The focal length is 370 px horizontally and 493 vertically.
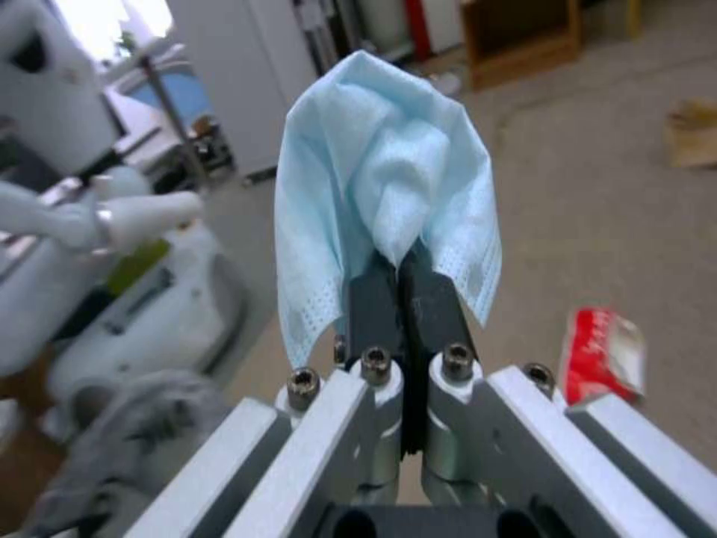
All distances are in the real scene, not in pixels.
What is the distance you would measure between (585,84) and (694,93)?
1.074 ft

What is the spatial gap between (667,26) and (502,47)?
0.548 metres

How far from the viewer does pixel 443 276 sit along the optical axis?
0.118 meters

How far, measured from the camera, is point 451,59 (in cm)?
201.3

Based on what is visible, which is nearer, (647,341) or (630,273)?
(647,341)

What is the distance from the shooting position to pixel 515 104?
4.513ft

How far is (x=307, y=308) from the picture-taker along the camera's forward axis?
12.2 centimetres

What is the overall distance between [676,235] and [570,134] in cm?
46.5

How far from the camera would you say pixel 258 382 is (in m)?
0.976

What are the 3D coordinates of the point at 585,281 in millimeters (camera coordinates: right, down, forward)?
(455, 21, 728)

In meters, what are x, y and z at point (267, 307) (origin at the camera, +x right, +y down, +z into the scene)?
(-0.308, 0.099, 1.216)

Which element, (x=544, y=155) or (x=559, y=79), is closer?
(x=544, y=155)

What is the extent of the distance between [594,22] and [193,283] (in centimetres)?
177.3

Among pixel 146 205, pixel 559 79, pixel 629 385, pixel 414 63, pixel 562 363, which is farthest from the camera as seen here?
pixel 414 63

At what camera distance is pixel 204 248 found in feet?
3.631

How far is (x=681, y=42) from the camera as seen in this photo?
113.9 centimetres

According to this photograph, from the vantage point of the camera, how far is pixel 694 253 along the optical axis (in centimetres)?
66.6

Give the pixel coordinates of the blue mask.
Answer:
(389, 178)
